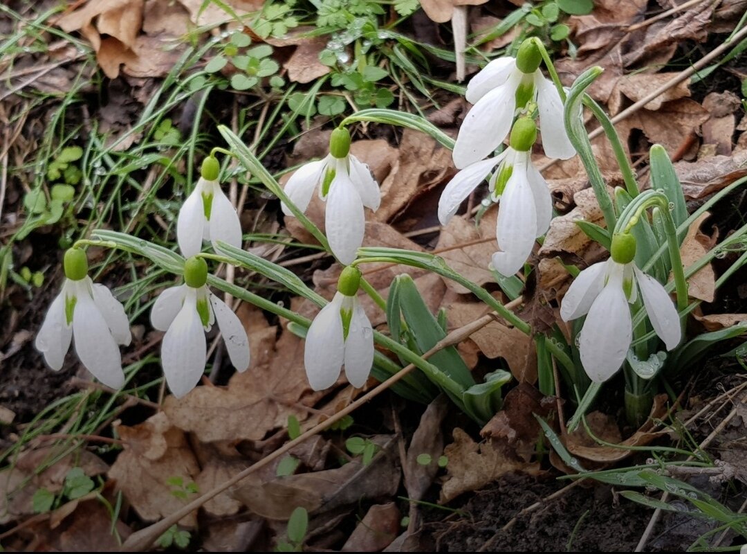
Input: What's the grasp width for the drooping white flower @ 512,197?
Output: About 3.2 cm
Input: How wide is the white snowdrop petal @ 514,224, so I know how far to open the claw?
Output: About 1.1 cm
Input: From end to end, how long is the white snowdrop petal @ 514,224?
Output: About 3.1 cm
Input: Given the green flower stem @ 263,304 and the white snowdrop petal @ 514,224, return the one farther from the camera.
Output: The green flower stem
